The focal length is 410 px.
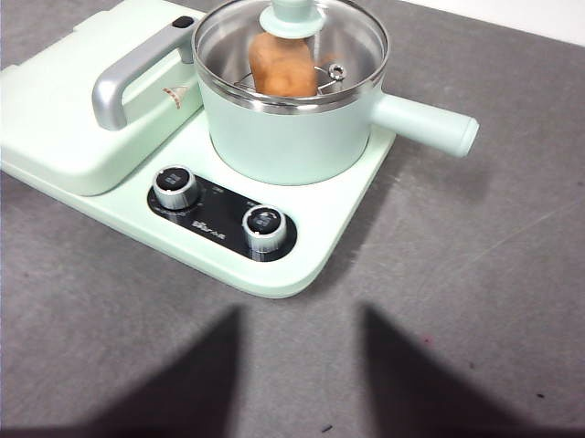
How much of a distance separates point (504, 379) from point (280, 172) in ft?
0.805

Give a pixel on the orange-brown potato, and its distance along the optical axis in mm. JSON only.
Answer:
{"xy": [283, 65], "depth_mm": 334}

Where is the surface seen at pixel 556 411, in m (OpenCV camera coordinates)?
(0.194, 0.148, 0.312)

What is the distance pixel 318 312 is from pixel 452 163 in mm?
241

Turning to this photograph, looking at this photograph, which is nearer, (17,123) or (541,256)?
(17,123)

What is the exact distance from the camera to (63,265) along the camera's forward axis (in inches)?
14.83

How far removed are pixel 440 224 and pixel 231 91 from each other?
24.4 centimetres

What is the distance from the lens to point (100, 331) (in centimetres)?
34.0

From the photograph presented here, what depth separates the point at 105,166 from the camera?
34.3 centimetres

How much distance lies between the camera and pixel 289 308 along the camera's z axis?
0.358 m

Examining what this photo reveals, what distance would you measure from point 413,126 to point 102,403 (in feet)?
1.055

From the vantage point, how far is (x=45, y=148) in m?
0.342

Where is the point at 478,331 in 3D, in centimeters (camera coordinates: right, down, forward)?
(15.1, 9.7, 35.0)

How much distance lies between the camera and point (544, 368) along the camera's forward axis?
1.091 feet

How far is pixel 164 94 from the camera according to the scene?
0.387 meters

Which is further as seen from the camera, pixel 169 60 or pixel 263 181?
pixel 169 60

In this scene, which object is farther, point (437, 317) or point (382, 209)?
point (382, 209)

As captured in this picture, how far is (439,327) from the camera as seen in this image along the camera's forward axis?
351 millimetres
